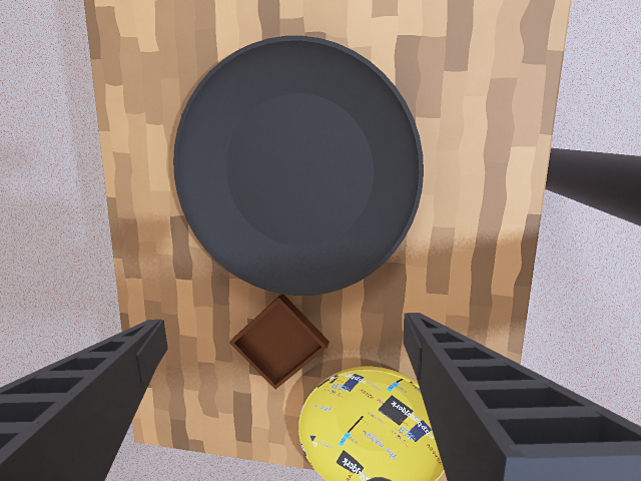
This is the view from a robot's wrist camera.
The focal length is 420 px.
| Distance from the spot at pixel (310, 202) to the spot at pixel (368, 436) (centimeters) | 30 centimeters |
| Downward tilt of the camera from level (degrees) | 72° |
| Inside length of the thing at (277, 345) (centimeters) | 8 centimeters |
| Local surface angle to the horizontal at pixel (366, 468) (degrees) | 35° |
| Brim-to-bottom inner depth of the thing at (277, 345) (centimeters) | 1 centimeter |
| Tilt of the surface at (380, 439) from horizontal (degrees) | 0° |
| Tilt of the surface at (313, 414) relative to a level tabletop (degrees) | 42° |
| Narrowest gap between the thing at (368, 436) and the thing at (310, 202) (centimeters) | 9 centimeters |
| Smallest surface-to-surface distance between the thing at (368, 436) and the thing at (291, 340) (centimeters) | 3 centimeters |
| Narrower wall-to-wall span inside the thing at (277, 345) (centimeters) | 7 centimeters |
